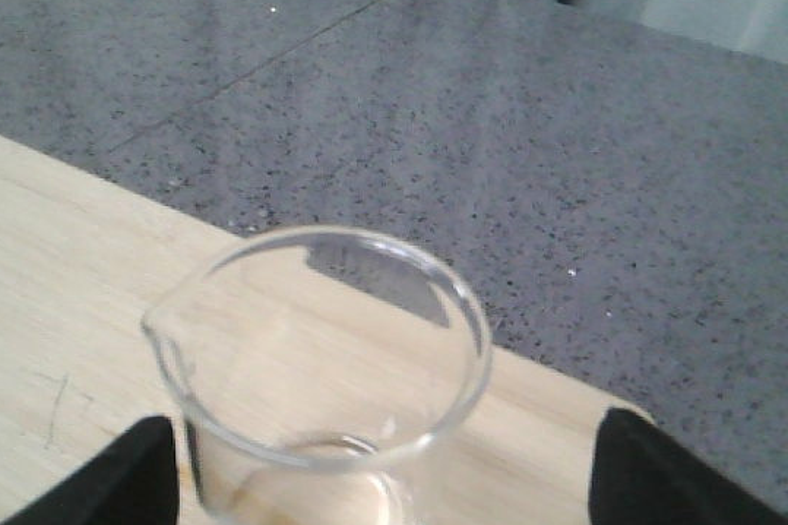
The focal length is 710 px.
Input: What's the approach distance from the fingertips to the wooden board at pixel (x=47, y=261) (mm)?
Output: 90 mm
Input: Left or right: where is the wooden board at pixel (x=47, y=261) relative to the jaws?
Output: left
